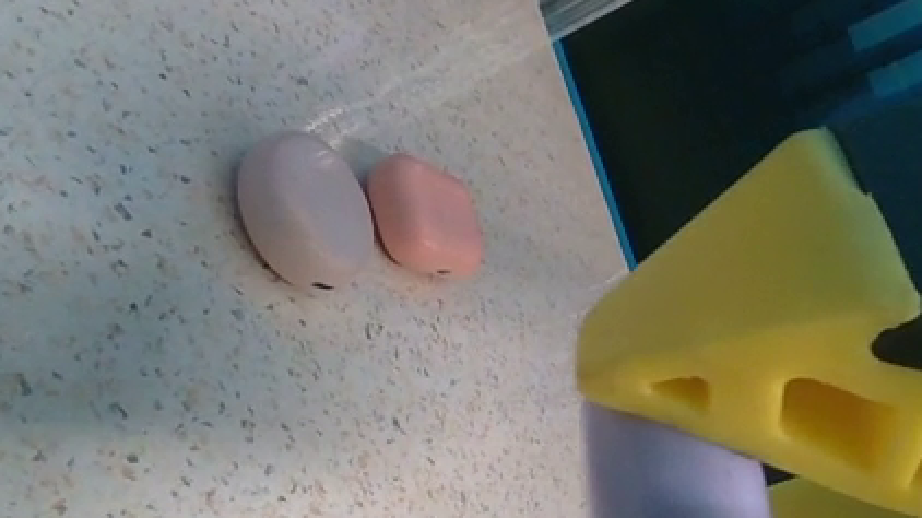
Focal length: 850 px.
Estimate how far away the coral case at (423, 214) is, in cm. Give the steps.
Real span ~ 4.6 cm
Edges: (407, 155), (441, 275)
Span in pixels = sqrt((441 - 407)**2 + (275 - 155)**2) = 125 px
Depth = focal length * real span / span in pixels = 850 * 4.6 / 125 = 31.3 cm
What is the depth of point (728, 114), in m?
0.712
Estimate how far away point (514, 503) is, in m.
0.338
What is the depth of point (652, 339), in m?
0.092
